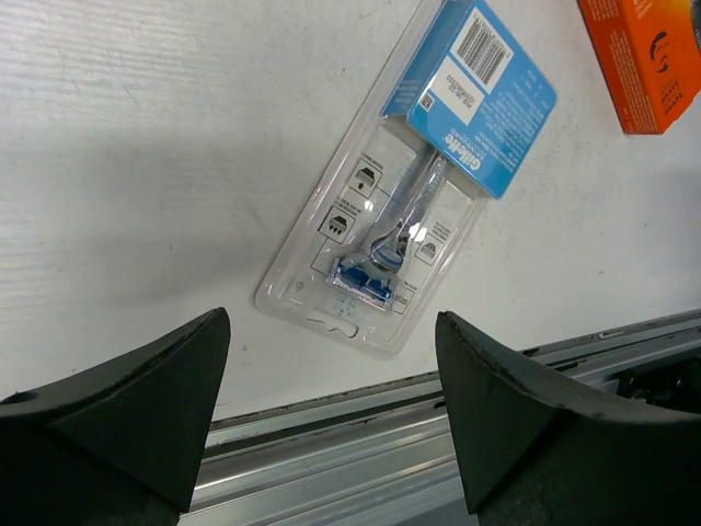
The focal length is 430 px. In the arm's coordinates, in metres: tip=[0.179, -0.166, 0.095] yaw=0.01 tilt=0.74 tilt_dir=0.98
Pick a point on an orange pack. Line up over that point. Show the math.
Orange pack: at (646, 41)
Where the gripper would land: (267, 259)
Error right in the picture: about 0.230 m
Error up in the picture: about 0.116 m
Picture right, in the arm's axes = (cos(yaw), sin(yaw)) = (cos(0.01), sin(0.01)) = (1.000, 0.010)
Picture up, in the arm's axes = (-sin(yaw), cos(yaw)) = (-0.010, 1.000)
Move = error right * picture right + error up * picture up = 0.230 * (1.000, 0.010) + 0.116 * (-0.010, 1.000) = (0.229, 0.118) m
Target = tip + move = (0.179, -0.166) + (0.229, 0.118) = (0.408, -0.048) m
Length of the move = sqrt(0.229^2 + 0.118^2) = 0.258 m
Lined up before moving (within 0.02 m)? 0.258 >= 0.02, so no
